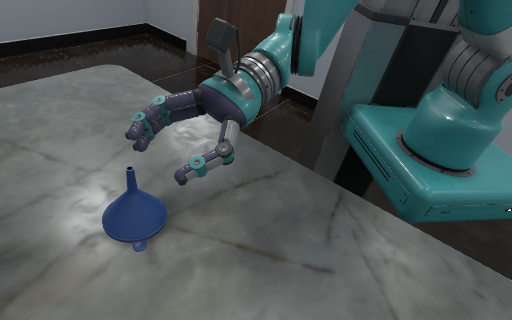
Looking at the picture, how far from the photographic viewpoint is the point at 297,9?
1962 mm

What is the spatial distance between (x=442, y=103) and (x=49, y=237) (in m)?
0.576

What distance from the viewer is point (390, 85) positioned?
0.646m

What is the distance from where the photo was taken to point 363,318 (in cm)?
26.6

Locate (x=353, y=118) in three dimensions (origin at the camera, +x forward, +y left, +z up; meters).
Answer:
(0.642, -0.214, 0.091)

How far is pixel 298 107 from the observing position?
222.0cm

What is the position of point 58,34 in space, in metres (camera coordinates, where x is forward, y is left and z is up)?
(2.236, 1.514, 0.962)

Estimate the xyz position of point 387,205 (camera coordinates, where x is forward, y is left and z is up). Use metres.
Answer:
(1.539, -0.694, -0.240)

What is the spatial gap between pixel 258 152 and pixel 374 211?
0.579 ft

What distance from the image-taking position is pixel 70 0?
2.202 meters

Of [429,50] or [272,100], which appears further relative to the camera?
[272,100]

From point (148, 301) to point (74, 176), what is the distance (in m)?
0.178

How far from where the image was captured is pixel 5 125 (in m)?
0.379

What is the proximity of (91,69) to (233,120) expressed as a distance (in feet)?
1.251

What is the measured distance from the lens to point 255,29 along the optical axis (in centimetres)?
220.6

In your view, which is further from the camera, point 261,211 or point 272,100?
point 272,100

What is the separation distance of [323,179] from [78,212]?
298mm

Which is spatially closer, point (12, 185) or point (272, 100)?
point (12, 185)

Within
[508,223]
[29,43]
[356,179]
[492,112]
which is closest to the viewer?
[492,112]

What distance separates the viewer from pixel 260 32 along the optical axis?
219.4cm

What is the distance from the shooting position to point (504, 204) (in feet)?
1.651

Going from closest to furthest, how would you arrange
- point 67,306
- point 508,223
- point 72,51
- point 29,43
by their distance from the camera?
point 67,306 → point 508,223 → point 29,43 → point 72,51

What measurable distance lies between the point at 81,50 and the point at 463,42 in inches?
103.23
